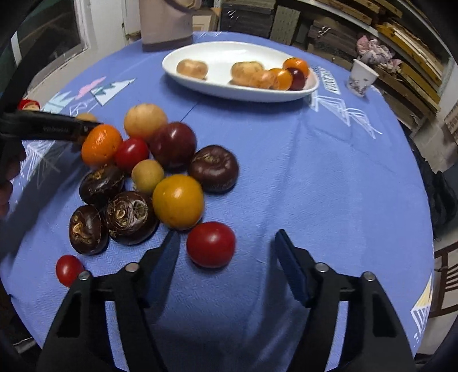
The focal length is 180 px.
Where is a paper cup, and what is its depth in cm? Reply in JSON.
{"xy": [357, 80], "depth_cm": 27.3}
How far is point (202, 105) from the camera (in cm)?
20.6
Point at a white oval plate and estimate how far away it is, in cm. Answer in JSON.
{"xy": [220, 56], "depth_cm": 29.3}
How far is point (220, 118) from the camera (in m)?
0.194
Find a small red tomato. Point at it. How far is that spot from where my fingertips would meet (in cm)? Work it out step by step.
Where the fingertips would meet: at (227, 236), depth ≈ 12.9 cm
Small red tomato: at (210, 243), depth ≈ 10.0 cm
Forward = object depth - fingertip depth = 10.0 - 12.9 = -2.9 cm
Right of the fingertips ≈ -1.0 cm
Down from the fingertips ≈ -0.4 cm
Total distance = sqrt(forward^2 + right^2 + down^2) = sqrt((-2.9)^2 + (-1.0)^2 + (-0.4)^2) = 3.1 cm
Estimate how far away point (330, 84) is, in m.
0.296
